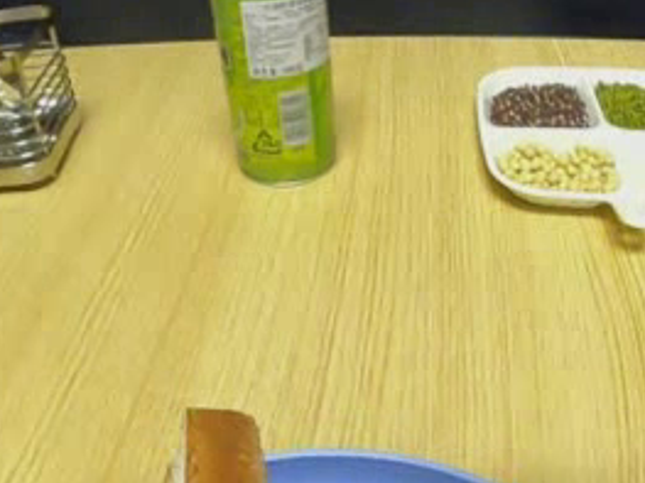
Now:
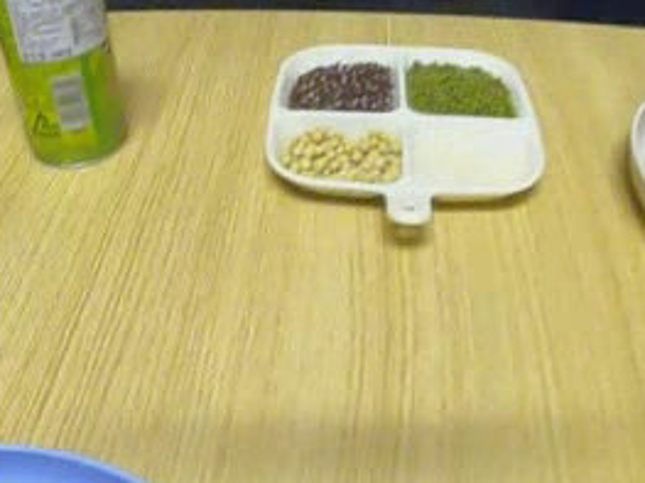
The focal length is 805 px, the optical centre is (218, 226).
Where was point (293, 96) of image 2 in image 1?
[494, 115]
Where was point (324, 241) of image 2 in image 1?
[555, 248]
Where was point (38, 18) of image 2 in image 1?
[272, 32]
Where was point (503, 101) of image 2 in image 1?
out of view
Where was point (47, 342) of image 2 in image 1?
[309, 352]
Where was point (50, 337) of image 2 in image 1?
[310, 347]
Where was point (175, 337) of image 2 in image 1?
[440, 342]
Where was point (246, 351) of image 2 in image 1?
[512, 353]
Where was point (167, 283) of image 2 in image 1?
[418, 291]
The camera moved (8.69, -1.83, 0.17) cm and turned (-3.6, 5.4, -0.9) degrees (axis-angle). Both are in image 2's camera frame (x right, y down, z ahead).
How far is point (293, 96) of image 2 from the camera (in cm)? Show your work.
In image 1: (494, 115)
Lens distortion: too large to triangulate
Depth ≈ 50.8 cm
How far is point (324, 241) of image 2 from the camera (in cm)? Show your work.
In image 1: (555, 248)
Lens distortion: too large to triangulate
Depth ≈ 41.3 cm
